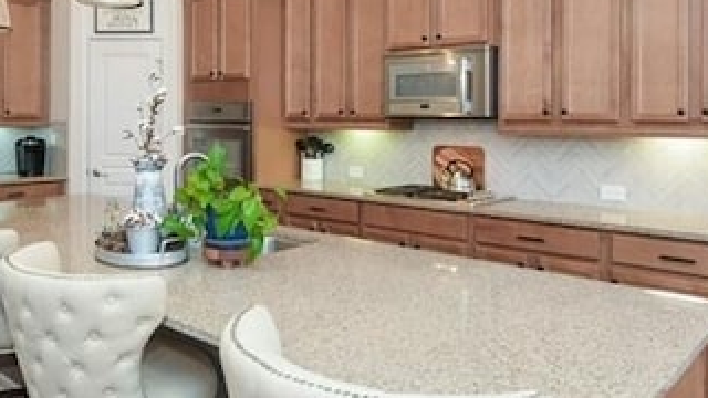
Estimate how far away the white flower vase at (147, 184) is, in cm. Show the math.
Endpoints: (152, 158), (152, 216)
Actual span ≈ 19.9 cm
Span in the image = 216 − 158 = 58 px
Focal length ≈ 690 px
Distance = focal length × actual span / span in the image = 690 × 19.9 / 58 = 236.7 cm
